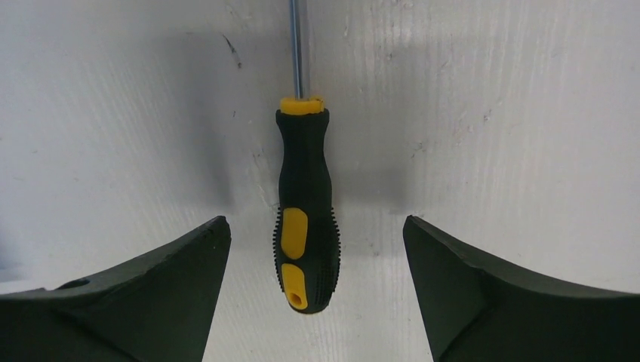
Question: please estimate depth for the surface at (90,188)
Use a full sentence.
Answer: The surface at (90,188) is at a depth of 153 millimetres.

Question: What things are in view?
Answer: A screwdriver with a dark and yellow handle lies on a pale, marked surface between two black gripper fingers.

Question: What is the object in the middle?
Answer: A screwdriver

Question: For my depth test, please say which of the screwdriver at (305,219) and the surface at (240,255) is the farther object. Use a full sentence.
Answer: Between the screwdriver at (305,219) and the surface at (240,255), the greater distance from the camera belongs to the surface at (240,255).

Question: Depth comparison between the surface at (377,280) and the surface at (441,104): which is farther? Use a full sentence.
Answer: Seen from the camera, of the surface at (377,280) and the surface at (441,104) the further one is the surface at (377,280).

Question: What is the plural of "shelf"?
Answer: Shelves

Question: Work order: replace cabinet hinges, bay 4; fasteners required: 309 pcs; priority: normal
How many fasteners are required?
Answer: 309 pcs

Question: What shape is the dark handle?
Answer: It is long and rounded, narrowing to a waist and widening towards the end.

